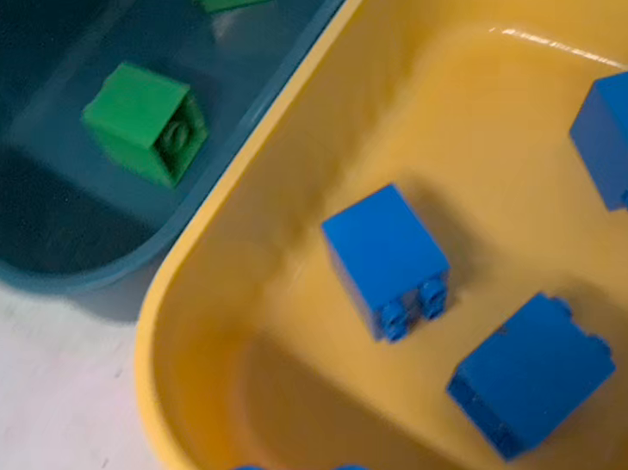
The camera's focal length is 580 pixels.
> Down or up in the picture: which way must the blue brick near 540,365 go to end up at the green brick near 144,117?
Up
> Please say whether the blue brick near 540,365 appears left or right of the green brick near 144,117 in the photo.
Right
